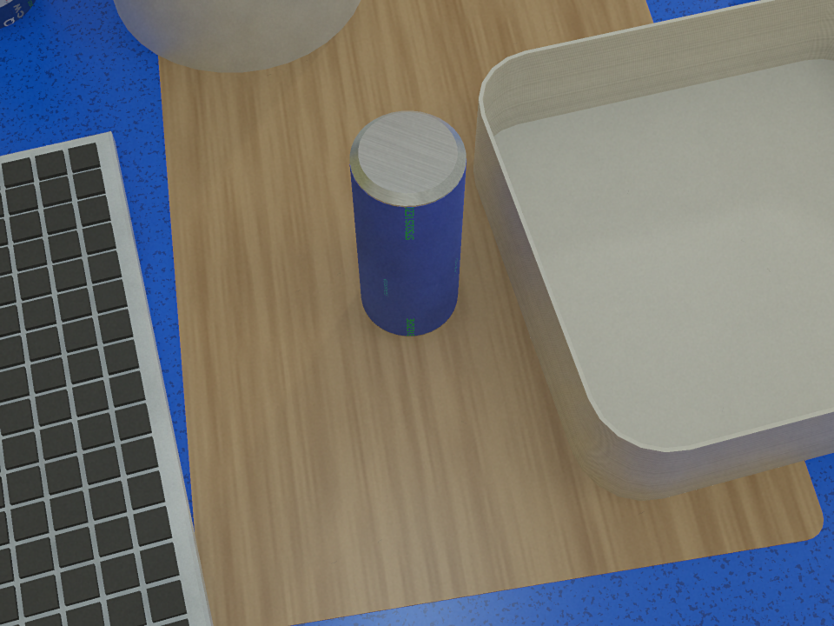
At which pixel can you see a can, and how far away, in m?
(408,220), 0.527 m

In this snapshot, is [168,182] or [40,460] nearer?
[40,460]

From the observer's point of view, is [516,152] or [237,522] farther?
[516,152]

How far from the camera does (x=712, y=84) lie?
711 mm

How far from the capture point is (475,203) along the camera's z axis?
67.3 cm

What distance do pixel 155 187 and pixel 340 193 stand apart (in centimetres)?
10.9

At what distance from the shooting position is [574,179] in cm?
67.7

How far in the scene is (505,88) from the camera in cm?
65.9

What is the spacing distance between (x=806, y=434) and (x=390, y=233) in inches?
8.71

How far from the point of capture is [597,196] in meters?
0.672

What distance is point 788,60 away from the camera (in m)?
0.715

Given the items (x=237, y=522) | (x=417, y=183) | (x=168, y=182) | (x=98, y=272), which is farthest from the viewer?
(x=168, y=182)

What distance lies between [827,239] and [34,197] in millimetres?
447

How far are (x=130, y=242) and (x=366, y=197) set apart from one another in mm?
182

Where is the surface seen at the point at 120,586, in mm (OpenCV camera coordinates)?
(-140, 129, 550)

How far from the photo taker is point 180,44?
2.307 ft

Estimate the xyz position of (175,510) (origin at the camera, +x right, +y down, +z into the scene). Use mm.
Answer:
(-118, 97, 571)

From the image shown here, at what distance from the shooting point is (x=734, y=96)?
0.707 meters
